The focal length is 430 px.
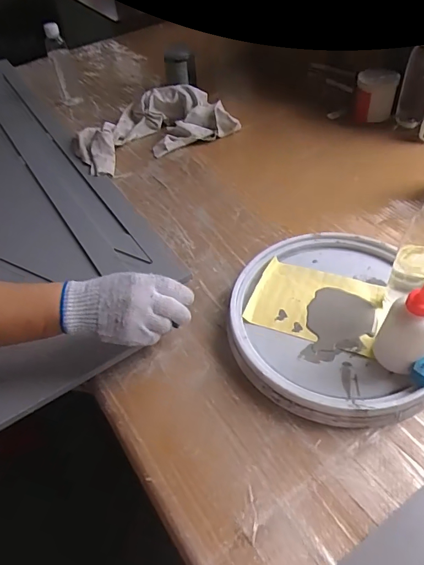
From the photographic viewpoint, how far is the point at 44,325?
0.66 m

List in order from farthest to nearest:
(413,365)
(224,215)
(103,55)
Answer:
(103,55) > (224,215) > (413,365)

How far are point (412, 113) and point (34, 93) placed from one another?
3.236 feet

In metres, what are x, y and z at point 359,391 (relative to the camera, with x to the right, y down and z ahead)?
(0.178, 0.131, 0.521)

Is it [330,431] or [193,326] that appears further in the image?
[193,326]

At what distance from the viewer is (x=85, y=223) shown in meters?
0.77

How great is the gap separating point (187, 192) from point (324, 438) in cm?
54.1

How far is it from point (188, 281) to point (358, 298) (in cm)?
25.9

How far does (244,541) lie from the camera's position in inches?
17.52

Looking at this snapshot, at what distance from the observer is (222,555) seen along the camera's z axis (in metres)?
0.44

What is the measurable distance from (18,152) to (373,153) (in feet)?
2.57

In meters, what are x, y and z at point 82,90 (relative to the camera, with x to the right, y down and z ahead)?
(-0.357, -0.530, 1.186)

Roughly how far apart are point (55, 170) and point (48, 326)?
0.40 metres

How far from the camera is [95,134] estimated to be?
0.94m

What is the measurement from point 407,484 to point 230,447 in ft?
0.64

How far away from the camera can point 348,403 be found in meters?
0.50

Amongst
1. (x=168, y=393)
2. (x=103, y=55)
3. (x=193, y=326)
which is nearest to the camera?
(x=168, y=393)

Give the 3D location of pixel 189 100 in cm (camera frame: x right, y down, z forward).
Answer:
(-5.3, -42.6, 100.8)

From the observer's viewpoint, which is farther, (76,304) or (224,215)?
(224,215)

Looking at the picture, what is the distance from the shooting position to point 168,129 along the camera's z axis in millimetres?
999

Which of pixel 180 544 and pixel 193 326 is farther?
pixel 193 326

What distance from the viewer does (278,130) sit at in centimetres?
101.5

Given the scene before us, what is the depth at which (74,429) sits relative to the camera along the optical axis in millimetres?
1834
